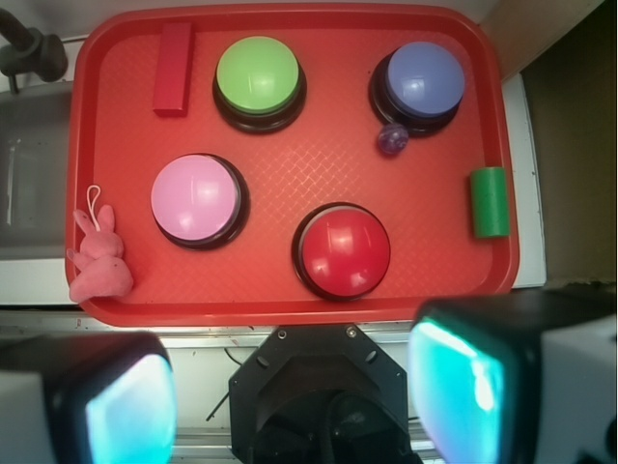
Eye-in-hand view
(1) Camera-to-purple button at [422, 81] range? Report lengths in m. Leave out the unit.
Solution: 0.272
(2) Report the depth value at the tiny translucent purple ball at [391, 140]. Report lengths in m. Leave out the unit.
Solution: 0.283
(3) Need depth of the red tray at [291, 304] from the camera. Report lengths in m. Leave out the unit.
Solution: 0.291
